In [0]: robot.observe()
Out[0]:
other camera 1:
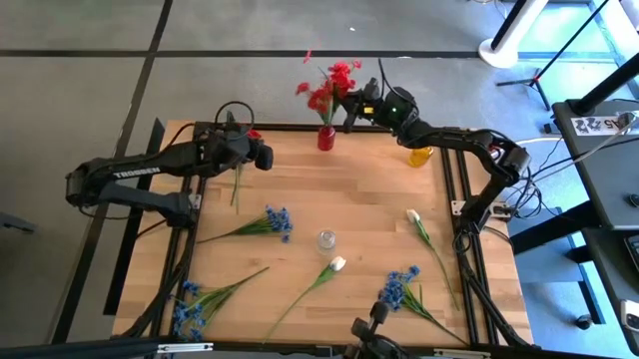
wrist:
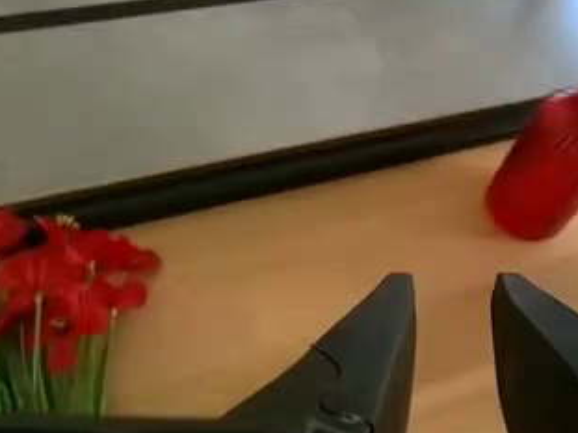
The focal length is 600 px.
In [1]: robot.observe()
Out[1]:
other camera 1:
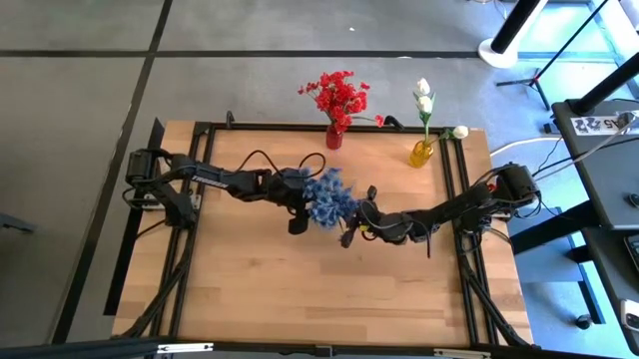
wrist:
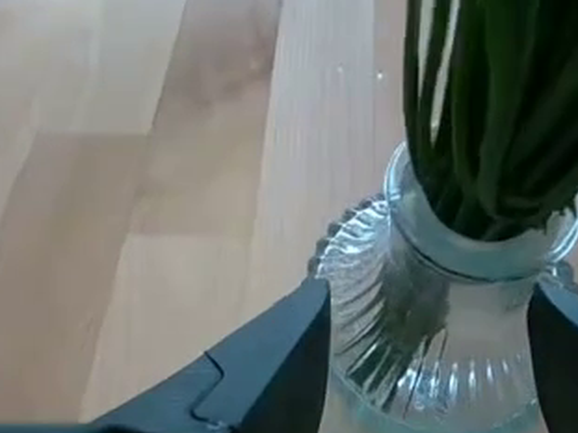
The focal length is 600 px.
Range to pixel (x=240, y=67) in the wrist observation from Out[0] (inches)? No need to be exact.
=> ~70 inches
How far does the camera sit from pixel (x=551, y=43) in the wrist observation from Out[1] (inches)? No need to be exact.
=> ~3 inches
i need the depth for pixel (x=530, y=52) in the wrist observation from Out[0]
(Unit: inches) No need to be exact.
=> ~75 inches
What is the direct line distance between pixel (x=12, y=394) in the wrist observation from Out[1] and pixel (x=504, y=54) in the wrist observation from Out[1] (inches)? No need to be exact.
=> ~8 inches
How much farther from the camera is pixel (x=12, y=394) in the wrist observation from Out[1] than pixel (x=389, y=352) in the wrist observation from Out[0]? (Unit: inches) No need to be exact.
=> 5 inches
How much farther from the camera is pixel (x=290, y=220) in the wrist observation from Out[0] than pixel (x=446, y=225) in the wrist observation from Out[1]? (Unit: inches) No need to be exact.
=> 11 inches
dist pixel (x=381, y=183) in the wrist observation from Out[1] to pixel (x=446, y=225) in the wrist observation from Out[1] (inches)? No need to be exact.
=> ~6 inches
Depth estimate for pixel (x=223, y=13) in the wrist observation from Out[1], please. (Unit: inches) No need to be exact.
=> ~12 inches
